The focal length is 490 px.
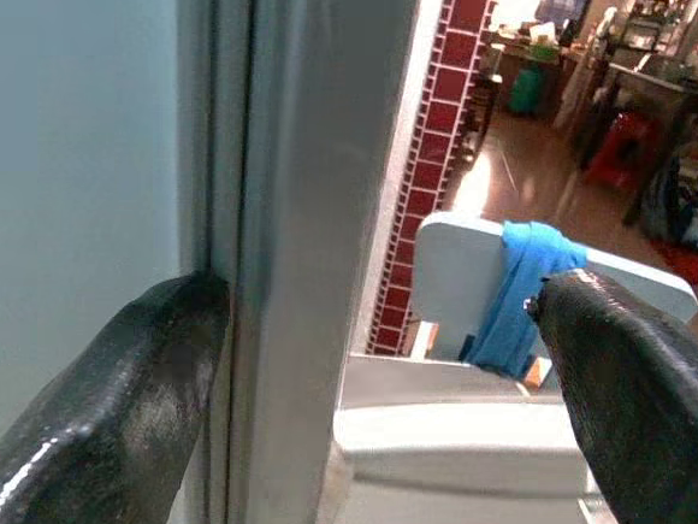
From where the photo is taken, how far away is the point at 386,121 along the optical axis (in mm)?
83

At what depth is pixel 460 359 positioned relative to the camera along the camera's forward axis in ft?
2.483

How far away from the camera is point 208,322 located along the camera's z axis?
3.37 inches

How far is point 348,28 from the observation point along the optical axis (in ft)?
0.241

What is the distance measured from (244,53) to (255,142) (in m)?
0.014

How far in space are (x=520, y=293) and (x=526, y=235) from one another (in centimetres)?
7.6

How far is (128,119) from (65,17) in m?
0.018

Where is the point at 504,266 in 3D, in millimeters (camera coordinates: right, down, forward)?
(207, 7, 639)

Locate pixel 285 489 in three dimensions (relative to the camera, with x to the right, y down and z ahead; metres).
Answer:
(-0.016, 0.060, 0.125)

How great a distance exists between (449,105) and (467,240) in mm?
257

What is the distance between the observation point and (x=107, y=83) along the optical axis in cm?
8.5

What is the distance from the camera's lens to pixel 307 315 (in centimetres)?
9.9

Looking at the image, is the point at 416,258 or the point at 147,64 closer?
the point at 147,64

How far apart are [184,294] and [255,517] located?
3.12 inches

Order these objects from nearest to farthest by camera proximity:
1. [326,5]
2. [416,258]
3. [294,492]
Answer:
1. [326,5]
2. [294,492]
3. [416,258]

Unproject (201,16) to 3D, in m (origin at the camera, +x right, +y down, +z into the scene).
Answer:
(-0.022, -0.037, 0.073)

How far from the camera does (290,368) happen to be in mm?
105

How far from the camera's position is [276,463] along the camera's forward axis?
0.119 meters

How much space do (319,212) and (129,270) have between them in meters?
0.047

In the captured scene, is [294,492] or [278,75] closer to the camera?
[278,75]

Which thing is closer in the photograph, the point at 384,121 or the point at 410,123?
the point at 384,121

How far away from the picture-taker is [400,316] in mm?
938

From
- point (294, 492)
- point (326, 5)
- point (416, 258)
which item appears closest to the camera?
point (326, 5)
